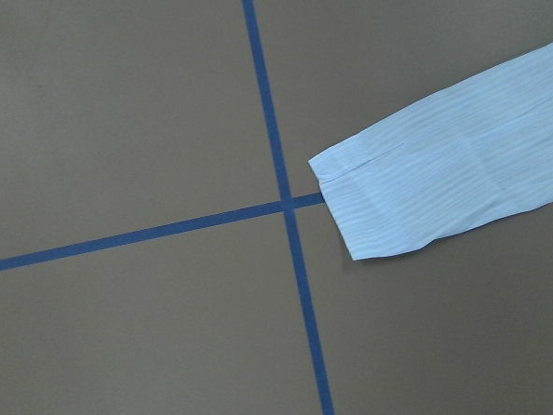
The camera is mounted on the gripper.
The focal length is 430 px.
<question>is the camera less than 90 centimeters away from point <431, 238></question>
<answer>yes</answer>
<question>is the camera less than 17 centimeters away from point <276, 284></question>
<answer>no</answer>
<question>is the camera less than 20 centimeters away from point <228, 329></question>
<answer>no</answer>
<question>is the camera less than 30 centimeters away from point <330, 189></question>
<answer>no</answer>
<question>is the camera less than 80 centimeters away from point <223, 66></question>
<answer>yes</answer>
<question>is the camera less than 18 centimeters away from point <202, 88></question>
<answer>no</answer>
